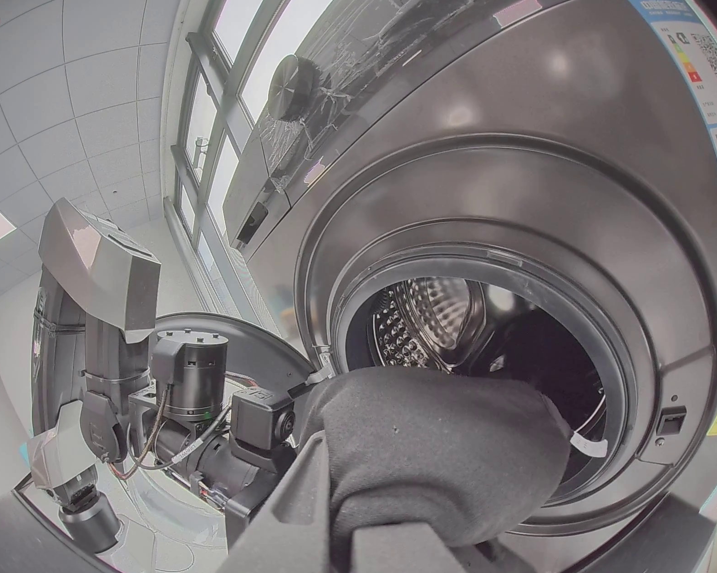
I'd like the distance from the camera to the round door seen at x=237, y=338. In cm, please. 29.9
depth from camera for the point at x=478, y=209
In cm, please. 13.4
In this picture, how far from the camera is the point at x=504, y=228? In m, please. 0.130
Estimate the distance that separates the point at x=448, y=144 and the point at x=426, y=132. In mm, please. 15
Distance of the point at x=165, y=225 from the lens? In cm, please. 310.2
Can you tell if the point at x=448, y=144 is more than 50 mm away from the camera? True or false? True.
